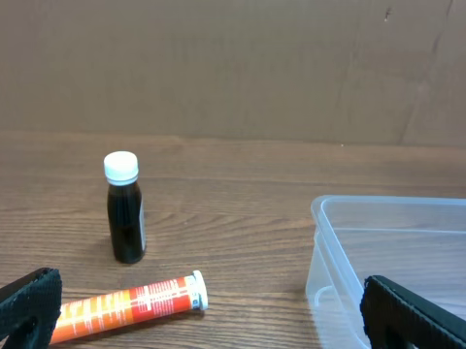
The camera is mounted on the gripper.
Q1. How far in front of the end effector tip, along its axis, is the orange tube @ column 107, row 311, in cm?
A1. 10.4 centimetres

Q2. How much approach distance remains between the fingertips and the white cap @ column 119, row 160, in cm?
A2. 19.1 centimetres

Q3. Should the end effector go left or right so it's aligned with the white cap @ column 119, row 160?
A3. left

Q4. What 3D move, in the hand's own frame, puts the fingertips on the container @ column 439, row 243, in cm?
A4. 21.5 centimetres to the right / 11.5 centimetres down / 16.6 centimetres forward

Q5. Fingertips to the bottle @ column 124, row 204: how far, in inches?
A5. 8.3 inches

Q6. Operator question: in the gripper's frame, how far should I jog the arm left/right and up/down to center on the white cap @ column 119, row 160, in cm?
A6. 8.2 centimetres to the left / 4.0 centimetres down

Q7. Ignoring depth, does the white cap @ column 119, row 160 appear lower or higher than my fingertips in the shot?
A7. higher

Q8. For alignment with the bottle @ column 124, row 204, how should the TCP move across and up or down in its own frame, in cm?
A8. 8.0 centimetres to the left / 7.9 centimetres down

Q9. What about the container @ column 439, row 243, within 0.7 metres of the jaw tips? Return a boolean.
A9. true

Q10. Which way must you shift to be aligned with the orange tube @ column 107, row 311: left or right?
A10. left

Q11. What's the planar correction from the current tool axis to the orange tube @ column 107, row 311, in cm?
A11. 8.2 centimetres to the left / 13.3 centimetres down

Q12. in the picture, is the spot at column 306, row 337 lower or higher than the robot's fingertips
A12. lower

